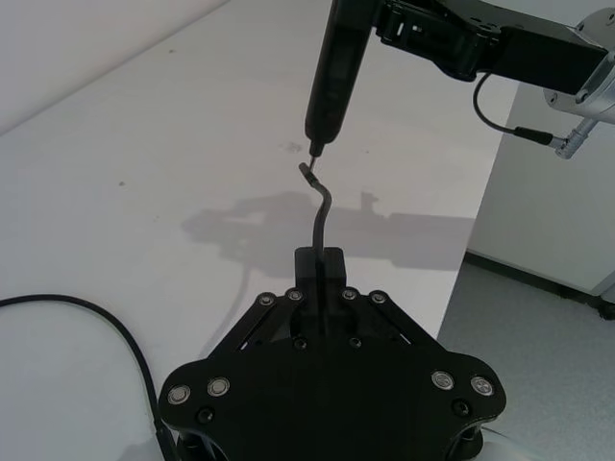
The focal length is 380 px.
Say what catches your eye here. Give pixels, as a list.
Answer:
- cable [322, 207]

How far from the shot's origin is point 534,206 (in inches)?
41.77

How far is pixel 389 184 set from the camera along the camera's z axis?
0.440 metres

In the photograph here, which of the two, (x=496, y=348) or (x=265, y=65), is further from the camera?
(x=496, y=348)

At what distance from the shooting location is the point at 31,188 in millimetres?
366

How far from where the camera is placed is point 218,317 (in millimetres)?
300

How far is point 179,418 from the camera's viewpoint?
0.092 meters

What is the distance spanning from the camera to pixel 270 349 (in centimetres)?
11.1

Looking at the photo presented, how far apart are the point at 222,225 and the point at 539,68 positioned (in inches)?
11.09

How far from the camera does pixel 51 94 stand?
45.6cm

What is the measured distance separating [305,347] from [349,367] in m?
0.015

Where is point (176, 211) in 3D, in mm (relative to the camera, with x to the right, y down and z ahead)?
(-129, -20, 374)

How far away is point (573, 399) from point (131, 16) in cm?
133.7

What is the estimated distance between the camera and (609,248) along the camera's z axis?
104.8cm

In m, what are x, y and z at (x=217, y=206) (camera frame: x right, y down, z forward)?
(-0.091, -0.027, 0.389)

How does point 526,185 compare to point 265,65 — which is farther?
point 526,185

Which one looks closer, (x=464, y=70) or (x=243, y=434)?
(x=243, y=434)
